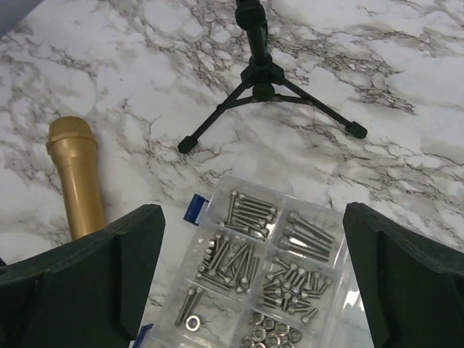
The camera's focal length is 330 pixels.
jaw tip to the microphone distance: 279 mm
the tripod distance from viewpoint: 316 mm
